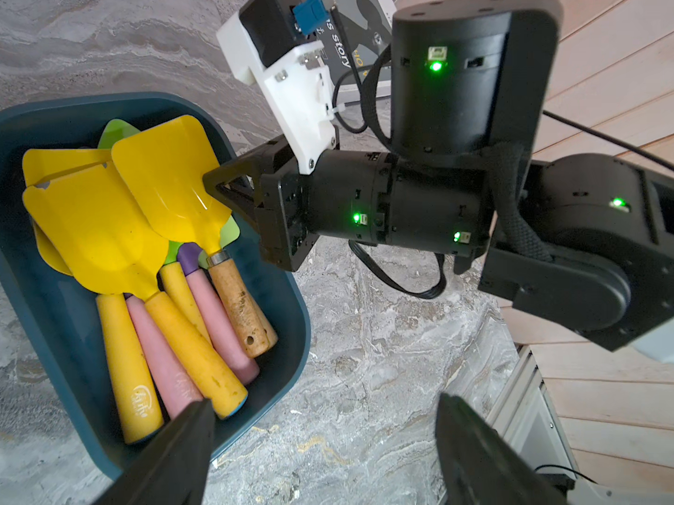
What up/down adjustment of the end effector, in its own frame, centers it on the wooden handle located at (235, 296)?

Down 7.4 centimeters.

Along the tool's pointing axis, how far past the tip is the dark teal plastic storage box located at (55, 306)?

11.6 centimeters.

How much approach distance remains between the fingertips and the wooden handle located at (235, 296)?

14.7 centimeters.

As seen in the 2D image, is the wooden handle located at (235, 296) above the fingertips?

Yes.

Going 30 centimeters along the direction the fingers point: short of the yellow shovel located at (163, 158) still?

No.

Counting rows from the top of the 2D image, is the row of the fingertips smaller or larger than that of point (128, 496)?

Smaller.

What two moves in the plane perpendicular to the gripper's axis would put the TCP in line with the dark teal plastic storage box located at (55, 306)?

Left 19.4 centimeters / down 5.8 centimeters.

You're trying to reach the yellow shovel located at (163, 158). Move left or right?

Left.

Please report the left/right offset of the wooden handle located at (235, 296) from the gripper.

Left 7.4 centimeters.

